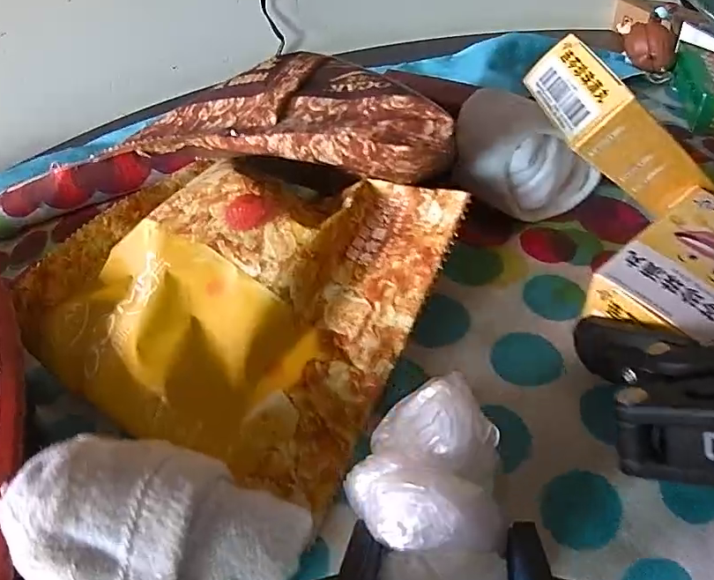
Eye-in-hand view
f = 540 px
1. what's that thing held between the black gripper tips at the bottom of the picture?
a crumpled wad of clear plastic
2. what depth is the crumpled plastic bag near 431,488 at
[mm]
99 millimetres
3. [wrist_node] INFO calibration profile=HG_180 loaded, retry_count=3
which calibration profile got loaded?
the loaded calibration profile is HG_180.
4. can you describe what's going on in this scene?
a bunch of items are scattered on a polka dot cloth, including shiny yellow and brown packets, rolled-up white fabric and yellow boxes with chinese writing. a black gripper at the bottom is at a crumpled piece of clear plastic. there's a pale wall behind it all.
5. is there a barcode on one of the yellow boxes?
yes, there's a barcode on the box near the top right.
